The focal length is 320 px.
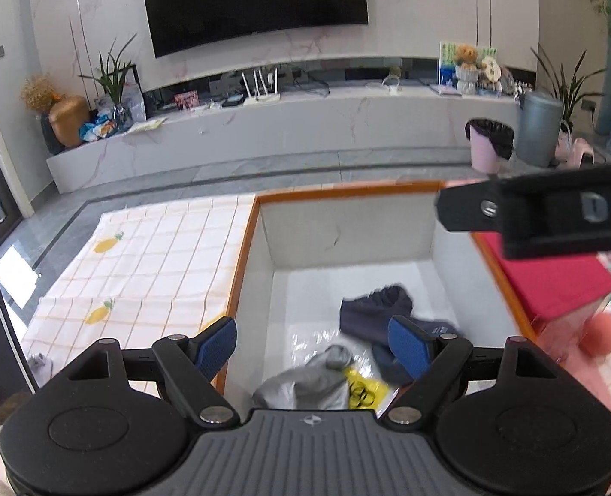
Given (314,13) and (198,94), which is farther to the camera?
(198,94)

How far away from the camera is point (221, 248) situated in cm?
46.1

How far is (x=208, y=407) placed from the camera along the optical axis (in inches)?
2.48

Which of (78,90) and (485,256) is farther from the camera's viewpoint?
(78,90)

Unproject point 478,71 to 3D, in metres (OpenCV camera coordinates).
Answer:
(0.980, -1.009, 1.433)

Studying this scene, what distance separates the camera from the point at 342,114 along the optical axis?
60.67 inches

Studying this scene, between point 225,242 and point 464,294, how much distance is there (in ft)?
1.101

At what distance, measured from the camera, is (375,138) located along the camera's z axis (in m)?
1.618

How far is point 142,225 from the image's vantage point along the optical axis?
0.539 meters

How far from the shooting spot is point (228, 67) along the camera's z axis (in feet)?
5.297

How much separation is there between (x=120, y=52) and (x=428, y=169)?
6.359 ft

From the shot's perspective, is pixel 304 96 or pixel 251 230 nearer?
pixel 251 230

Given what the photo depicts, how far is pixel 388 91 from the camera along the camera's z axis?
1.536m

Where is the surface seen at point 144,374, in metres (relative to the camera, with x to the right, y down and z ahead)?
(-0.050, 0.039, 0.086)

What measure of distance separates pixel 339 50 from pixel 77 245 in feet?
5.676

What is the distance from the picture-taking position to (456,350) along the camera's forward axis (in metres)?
0.085

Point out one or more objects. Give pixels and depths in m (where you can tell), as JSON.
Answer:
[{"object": "dark navy headband", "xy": [373, 311], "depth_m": 0.316}, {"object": "orange-rimmed white box", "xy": [242, 268], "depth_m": 0.269}, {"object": "pink ball", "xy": [596, 337]}]

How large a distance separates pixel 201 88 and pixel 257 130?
1.701 feet
